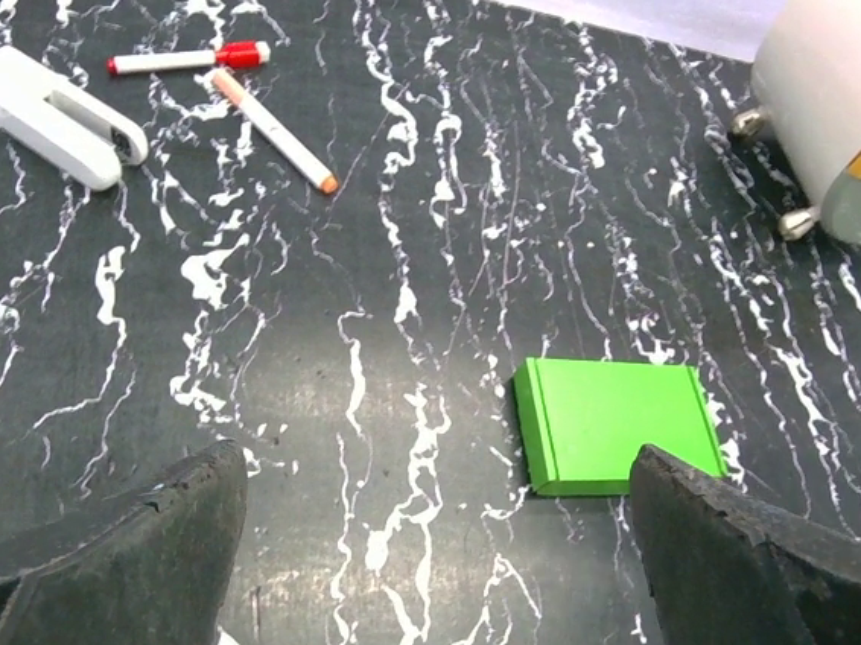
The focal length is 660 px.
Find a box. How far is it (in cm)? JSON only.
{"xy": [600, 409], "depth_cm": 41.1}
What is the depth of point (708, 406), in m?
0.47
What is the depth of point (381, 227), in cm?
45.7
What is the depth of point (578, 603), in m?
0.38
